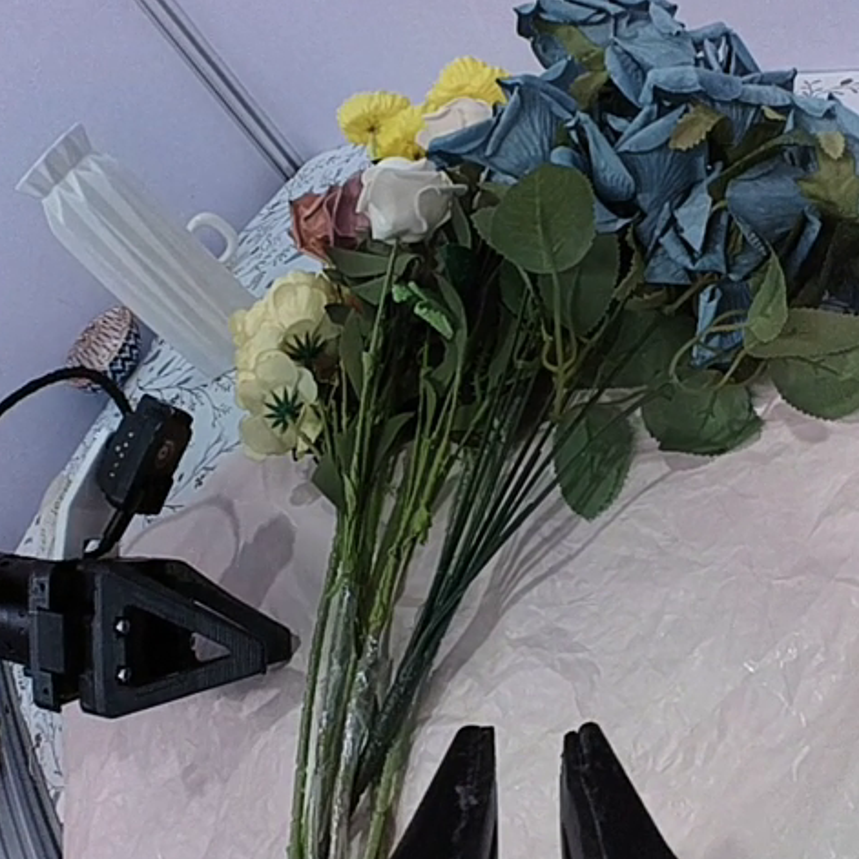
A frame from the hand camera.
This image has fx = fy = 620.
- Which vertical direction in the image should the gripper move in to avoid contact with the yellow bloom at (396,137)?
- down
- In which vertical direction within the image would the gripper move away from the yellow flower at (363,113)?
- down
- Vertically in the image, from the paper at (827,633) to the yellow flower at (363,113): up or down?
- up
